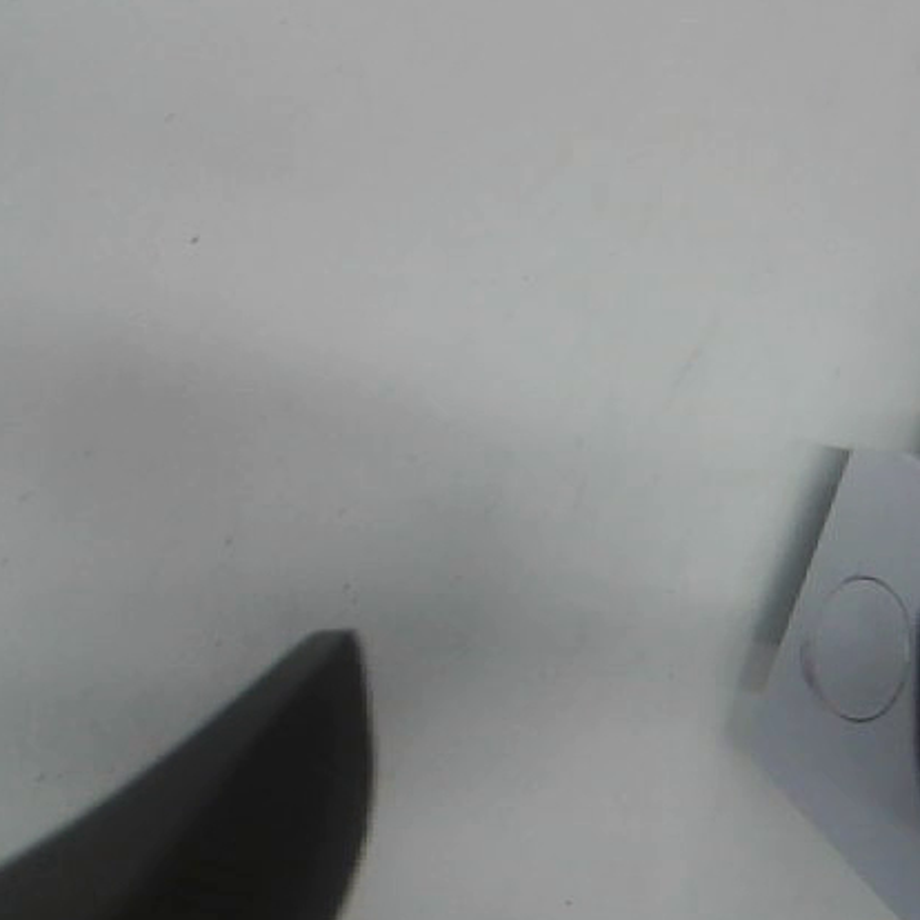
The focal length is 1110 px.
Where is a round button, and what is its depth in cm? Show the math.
Location: (856, 650)
Opposite edges: (827, 705), (894, 595)
Size in the image = √((894 - 827)² + (705 - 595)²) = 129 px
Real size ≈ 3.4 cm
Depth = focal length × real size / size in the image = 1110 × 3.4 / 129 = 29.3 cm
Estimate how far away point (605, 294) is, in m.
0.270
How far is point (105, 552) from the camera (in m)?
0.238
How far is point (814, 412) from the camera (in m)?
0.308
